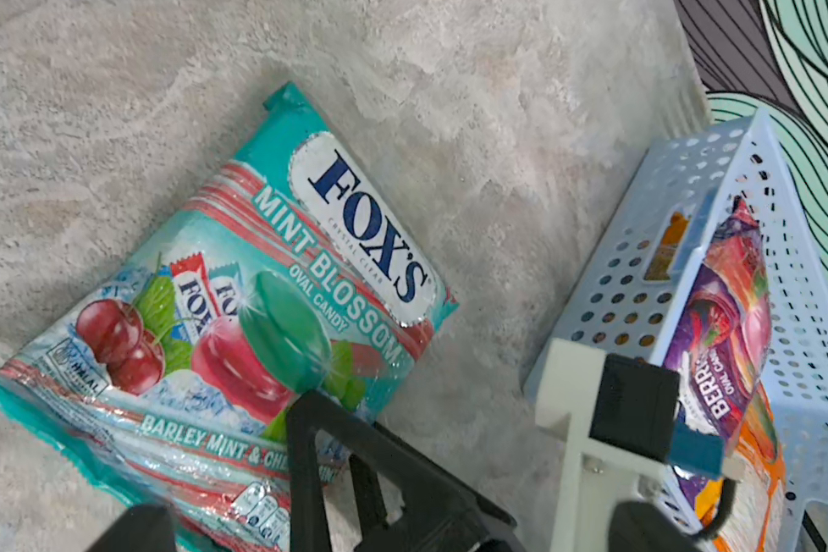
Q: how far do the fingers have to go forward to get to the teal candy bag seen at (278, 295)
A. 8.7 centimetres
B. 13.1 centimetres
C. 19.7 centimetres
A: B
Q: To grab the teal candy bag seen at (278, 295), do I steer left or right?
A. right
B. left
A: B
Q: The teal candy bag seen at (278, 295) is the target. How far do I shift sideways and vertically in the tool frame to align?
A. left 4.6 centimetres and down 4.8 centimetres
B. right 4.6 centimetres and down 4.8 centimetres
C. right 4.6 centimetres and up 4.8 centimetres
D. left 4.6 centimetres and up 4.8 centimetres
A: A
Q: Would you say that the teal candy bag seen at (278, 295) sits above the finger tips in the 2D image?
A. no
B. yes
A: B
